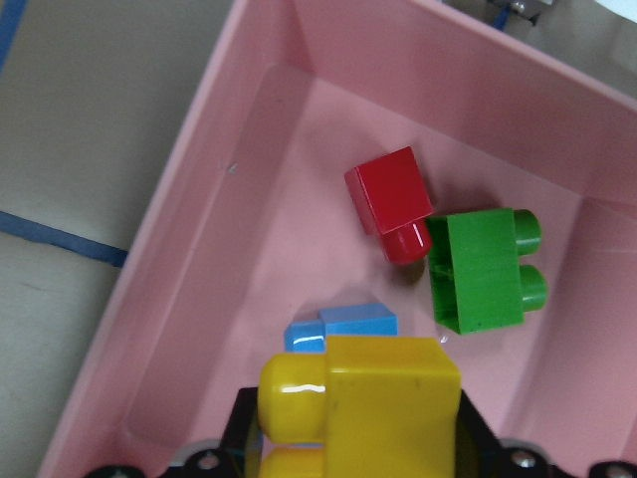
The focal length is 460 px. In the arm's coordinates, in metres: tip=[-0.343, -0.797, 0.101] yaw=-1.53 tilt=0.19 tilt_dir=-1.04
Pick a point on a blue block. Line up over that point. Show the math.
Blue block: at (343, 327)
Spot straight below the gripper: (356, 406)
Gap right in the picture: about 0.012 m, ignoring height (the point only appears left of the landing spot because of the viewpoint)
Gap up in the picture: about 0.013 m
Picture right, in the arm's axes = (cos(yaw), sin(yaw)) = (cos(-1.53), sin(-1.53)) = (0.041, -0.999)
Picture up, in the arm's axes = (-sin(yaw), cos(yaw)) = (0.999, 0.041)
Move = gap right * picture right + gap up * picture up = 0.012 * (0.041, -0.999) + 0.013 * (0.999, 0.041) = (0.013, -0.011) m
Target = tip + move = (-0.343, -0.797) + (0.013, -0.011) = (-0.330, -0.808) m
Length of the move = sqrt(0.013^2 + (-0.011)^2) = 0.017 m
Lined up already (within 0.02 m)? 0.017 < 0.02, so yes
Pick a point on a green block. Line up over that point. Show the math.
Green block: at (483, 270)
Spot straight below the gripper: (356, 406)
Gap right in the picture: about 0.085 m
Gap up in the picture: about 0.040 m
Picture right, in the arm's axes = (cos(yaw), sin(yaw)) = (cos(-1.53), sin(-1.53)) = (0.041, -0.999)
Picture up, in the arm's axes = (-sin(yaw), cos(yaw)) = (0.999, 0.041)
Move = gap right * picture right + gap up * picture up = 0.085 * (0.041, -0.999) + 0.040 * (0.999, 0.041) = (0.043, -0.083) m
Target = tip + move = (-0.343, -0.797) + (0.043, -0.083) = (-0.300, -0.880) m
Length of the move = sqrt(0.043^2 + (-0.083)^2) = 0.093 m
Lined up already (within 0.02 m)? 0.093 >= 0.02, so no
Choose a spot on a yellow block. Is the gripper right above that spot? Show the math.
Yellow block: at (363, 403)
Spot straight below the gripper: (356, 406)
Gap right in the picture: about -0.005 m
Gap up in the picture: about 0.014 m
Picture right, in the arm's axes = (cos(yaw), sin(yaw)) = (cos(-1.53), sin(-1.53)) = (0.041, -0.999)
Picture up, in the arm's axes = (-sin(yaw), cos(yaw)) = (0.999, 0.041)
Move = gap right * picture right + gap up * picture up = -0.005 * (0.041, -0.999) + 0.014 * (0.999, 0.041) = (0.014, 0.006) m
Target = tip + move = (-0.343, -0.797) + (0.014, 0.006) = (-0.329, -0.791) m
Length of the move = sqrt(0.014^2 + 0.006^2) = 0.015 m
Lined up (within 0.02 m)? 0.015 < 0.02, so yes
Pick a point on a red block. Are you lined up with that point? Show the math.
Red block: at (390, 199)
Spot straight below the gripper: (356, 406)
Gap right in the picture: about 0.036 m
Gap up in the picture: about 0.077 m
Picture right, in the arm's axes = (cos(yaw), sin(yaw)) = (cos(-1.53), sin(-1.53)) = (0.041, -0.999)
Picture up, in the arm's axes = (-sin(yaw), cos(yaw)) = (0.999, 0.041)
Move = gap right * picture right + gap up * picture up = 0.036 * (0.041, -0.999) + 0.077 * (0.999, 0.041) = (0.078, -0.033) m
Target = tip + move = (-0.343, -0.797) + (0.078, -0.033) = (-0.265, -0.830) m
Length of the move = sqrt(0.078^2 + (-0.033)^2) = 0.085 m
Lined up (within 0.02 m)? 0.085 >= 0.02, so no
